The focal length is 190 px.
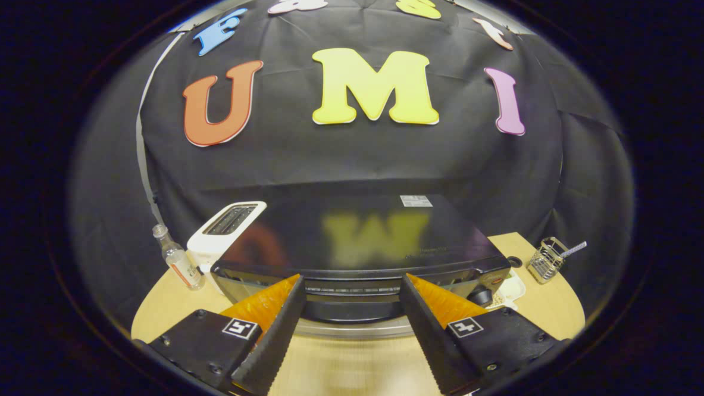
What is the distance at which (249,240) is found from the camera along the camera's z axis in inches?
8.00

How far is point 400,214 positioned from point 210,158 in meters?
0.560

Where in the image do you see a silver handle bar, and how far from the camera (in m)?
[354, 329], 0.210 m

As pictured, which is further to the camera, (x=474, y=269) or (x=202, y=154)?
(x=202, y=154)

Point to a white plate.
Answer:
[512,286]

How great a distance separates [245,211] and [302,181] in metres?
0.187

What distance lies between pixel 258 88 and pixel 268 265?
0.526 meters

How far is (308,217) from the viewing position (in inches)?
10.41

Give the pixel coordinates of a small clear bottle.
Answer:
(176, 264)

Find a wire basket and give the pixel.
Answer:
(547,259)

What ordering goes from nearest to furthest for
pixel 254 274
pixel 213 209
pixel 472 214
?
pixel 254 274
pixel 213 209
pixel 472 214

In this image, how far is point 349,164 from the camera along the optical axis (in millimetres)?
494

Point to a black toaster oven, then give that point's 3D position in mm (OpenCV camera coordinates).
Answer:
(361, 232), at (11, 47, 223)

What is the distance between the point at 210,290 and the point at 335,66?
728 mm

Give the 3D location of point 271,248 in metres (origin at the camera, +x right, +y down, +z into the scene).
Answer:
(-0.090, 0.062, 0.191)

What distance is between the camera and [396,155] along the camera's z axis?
489mm

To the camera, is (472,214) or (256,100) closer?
(256,100)

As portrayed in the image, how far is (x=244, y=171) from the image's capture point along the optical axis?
0.479m

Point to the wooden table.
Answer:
[349, 370]

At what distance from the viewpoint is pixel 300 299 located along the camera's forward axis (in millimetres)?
118

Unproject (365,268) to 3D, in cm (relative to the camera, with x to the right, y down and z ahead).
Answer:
(1.2, 7.2, 16.1)

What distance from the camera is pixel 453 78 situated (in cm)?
41.1

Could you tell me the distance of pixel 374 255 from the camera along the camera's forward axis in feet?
0.589
